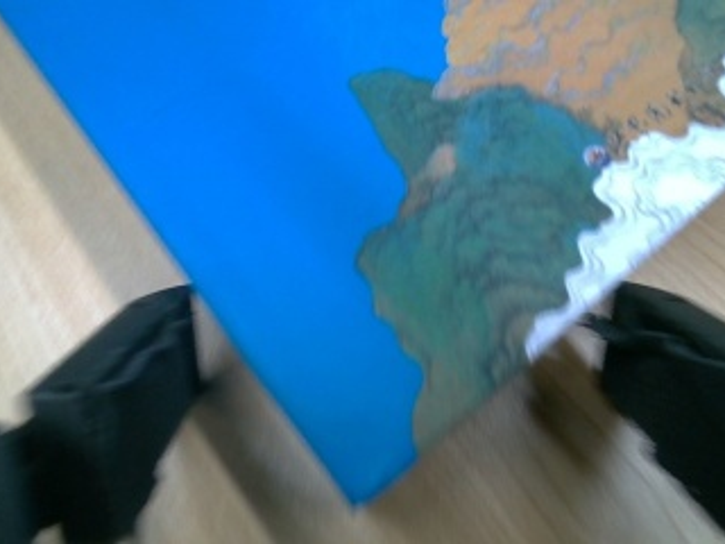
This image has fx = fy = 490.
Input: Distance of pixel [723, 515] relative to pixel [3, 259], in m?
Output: 0.139 m.
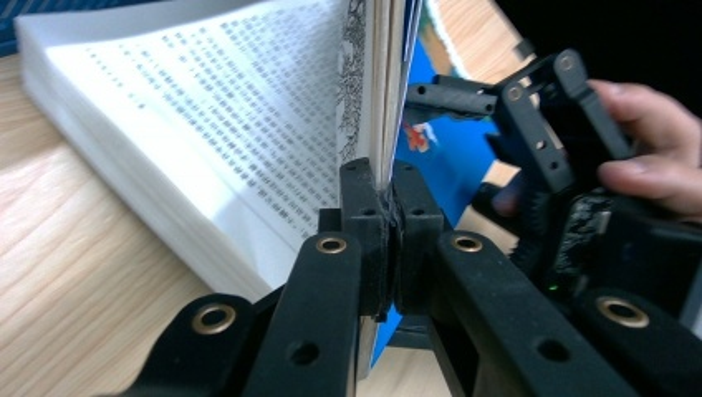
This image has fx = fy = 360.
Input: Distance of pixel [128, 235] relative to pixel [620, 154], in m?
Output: 0.204 m.
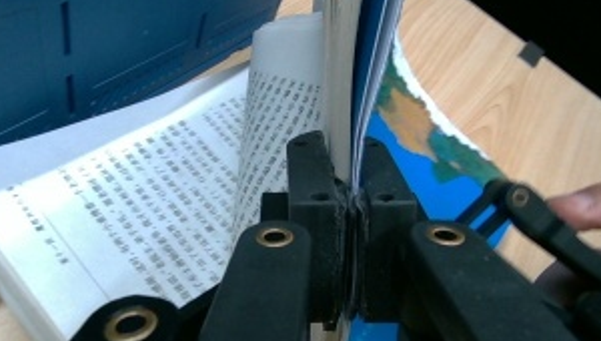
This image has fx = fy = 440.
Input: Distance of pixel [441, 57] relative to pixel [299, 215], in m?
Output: 0.354 m.
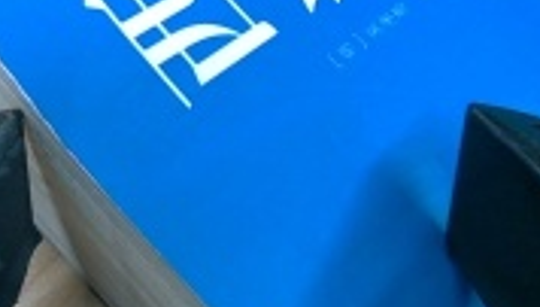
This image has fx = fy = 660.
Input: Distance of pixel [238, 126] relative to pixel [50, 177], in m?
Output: 0.028 m.
